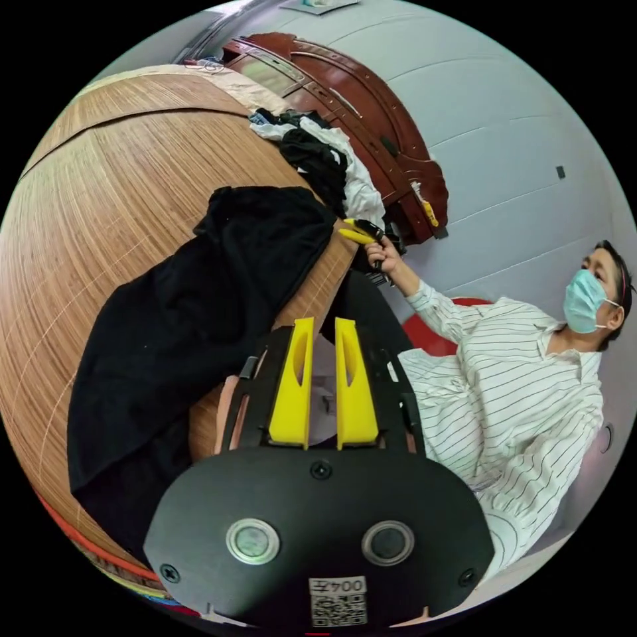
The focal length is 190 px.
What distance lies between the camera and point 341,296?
2.293 ft

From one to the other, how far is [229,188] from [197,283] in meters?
0.283

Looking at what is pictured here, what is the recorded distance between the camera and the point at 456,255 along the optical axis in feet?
5.201

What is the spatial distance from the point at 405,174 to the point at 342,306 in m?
1.275

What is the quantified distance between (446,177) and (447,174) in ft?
0.100

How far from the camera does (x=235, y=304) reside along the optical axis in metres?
0.299

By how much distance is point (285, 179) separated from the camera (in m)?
0.577

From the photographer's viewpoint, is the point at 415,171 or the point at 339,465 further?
the point at 415,171

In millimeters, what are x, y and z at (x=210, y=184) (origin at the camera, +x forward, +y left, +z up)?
(323, 271, 334)

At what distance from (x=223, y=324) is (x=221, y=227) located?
215mm

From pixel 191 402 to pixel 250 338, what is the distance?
140mm

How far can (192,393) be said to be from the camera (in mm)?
211

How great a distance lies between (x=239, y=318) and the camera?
29.8cm

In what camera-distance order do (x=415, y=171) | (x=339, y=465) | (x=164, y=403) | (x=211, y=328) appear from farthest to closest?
(x=415, y=171) > (x=211, y=328) > (x=164, y=403) > (x=339, y=465)

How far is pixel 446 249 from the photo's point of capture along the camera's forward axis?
1.574 m

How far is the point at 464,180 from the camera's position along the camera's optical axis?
107.5 cm

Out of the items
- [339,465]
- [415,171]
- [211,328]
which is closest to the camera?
[339,465]

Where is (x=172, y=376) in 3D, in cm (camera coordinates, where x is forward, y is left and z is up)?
(19.8, 20.5, -7.2)

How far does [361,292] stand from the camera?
0.695 meters

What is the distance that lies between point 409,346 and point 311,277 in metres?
0.431

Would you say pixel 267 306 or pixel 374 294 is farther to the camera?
pixel 374 294

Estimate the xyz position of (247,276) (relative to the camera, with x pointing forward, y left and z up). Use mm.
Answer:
(327, 141, 88)

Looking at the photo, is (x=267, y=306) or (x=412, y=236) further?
(x=412, y=236)
